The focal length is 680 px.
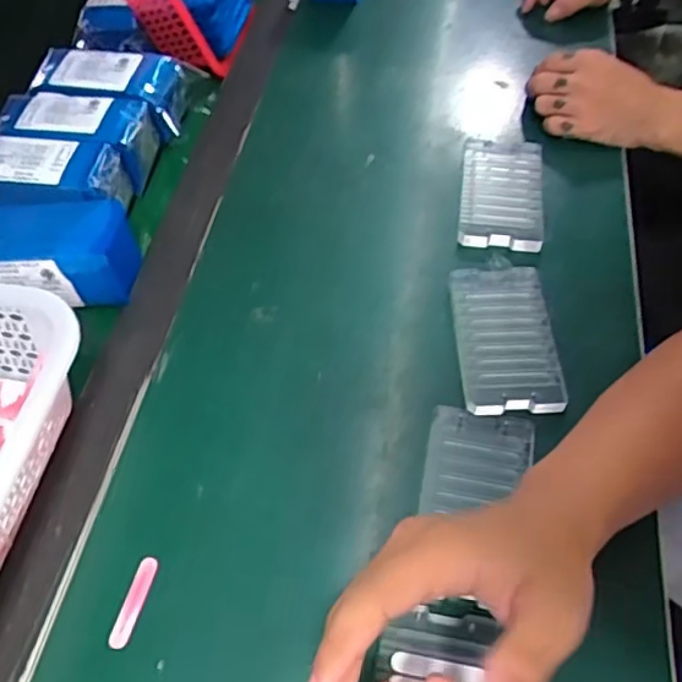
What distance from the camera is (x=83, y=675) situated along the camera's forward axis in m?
0.379

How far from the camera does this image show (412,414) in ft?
1.542

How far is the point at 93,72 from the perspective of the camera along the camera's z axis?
2.041 feet

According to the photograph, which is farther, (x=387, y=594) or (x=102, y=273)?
(x=102, y=273)

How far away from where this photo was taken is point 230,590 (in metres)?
0.406

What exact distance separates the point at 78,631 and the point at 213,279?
26.7cm

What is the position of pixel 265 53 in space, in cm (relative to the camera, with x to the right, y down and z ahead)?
(-8.1, -30.7, 73.5)

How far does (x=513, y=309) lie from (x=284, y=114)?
31.7 centimetres

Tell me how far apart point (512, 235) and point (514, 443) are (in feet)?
0.625

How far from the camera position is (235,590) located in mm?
406

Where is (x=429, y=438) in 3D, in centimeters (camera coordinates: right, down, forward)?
(5.8, 6.4, 44.7)

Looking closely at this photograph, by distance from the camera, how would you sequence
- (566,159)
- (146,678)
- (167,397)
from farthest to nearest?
(566,159), (167,397), (146,678)

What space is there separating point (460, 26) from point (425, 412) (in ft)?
1.694

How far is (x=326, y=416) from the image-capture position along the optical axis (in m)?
0.472

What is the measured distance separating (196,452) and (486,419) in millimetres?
196

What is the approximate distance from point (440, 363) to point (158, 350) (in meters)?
0.207

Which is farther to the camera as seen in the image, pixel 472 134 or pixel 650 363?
pixel 472 134

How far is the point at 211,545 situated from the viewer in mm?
421

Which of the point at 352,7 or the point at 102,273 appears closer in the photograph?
the point at 102,273

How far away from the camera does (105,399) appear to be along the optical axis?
18.98 inches

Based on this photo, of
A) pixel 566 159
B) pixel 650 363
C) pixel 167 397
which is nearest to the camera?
pixel 650 363

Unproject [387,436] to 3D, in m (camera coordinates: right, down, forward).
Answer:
(0.032, 0.065, 0.462)

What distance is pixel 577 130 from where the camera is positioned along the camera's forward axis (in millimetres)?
626
